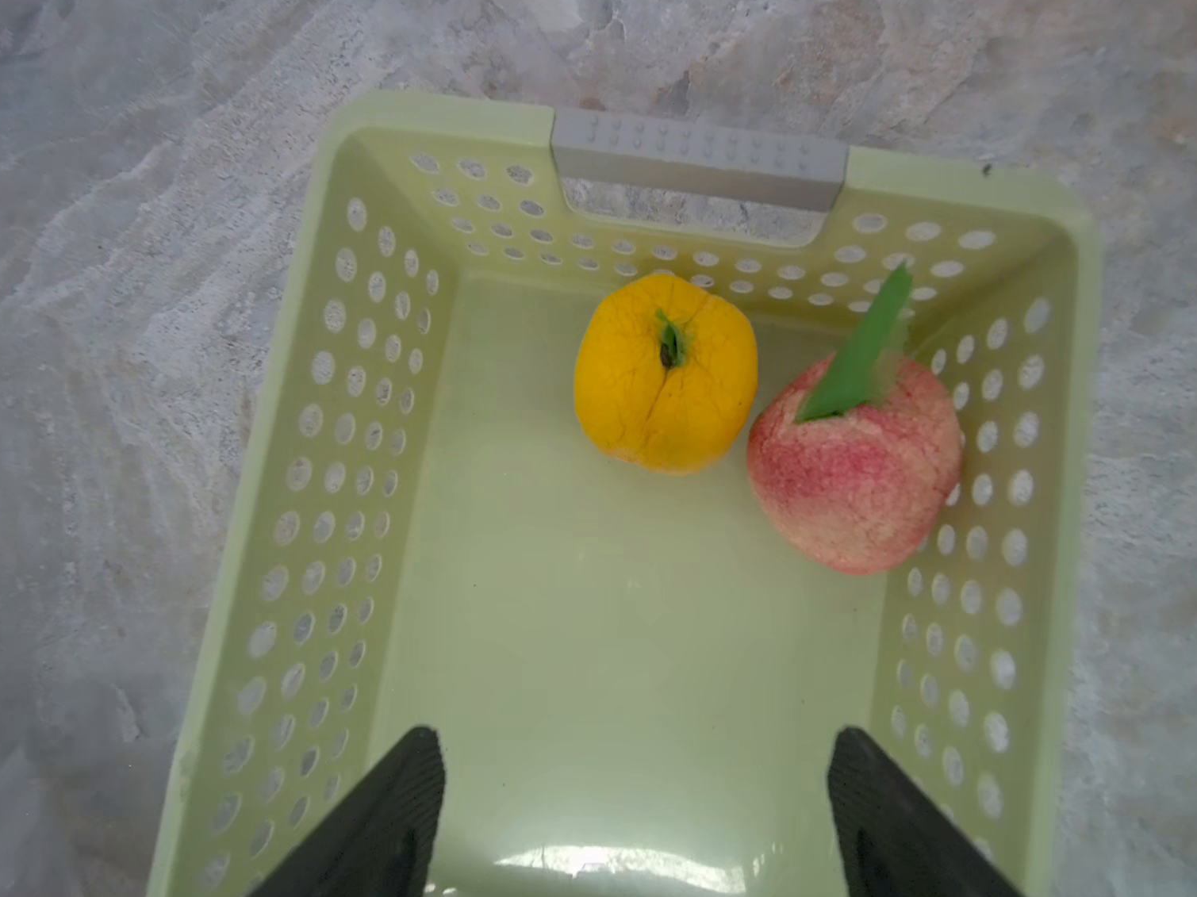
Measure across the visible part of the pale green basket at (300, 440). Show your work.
Actual size ~ 21.9 cm
Opposite edges: (234, 507), (1076, 587)
Size in pixels = sqrt((1076 - 234)**2 + (587 - 507)**2) = 846 px
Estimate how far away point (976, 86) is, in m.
0.232
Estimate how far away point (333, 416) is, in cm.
17.0
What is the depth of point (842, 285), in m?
0.189
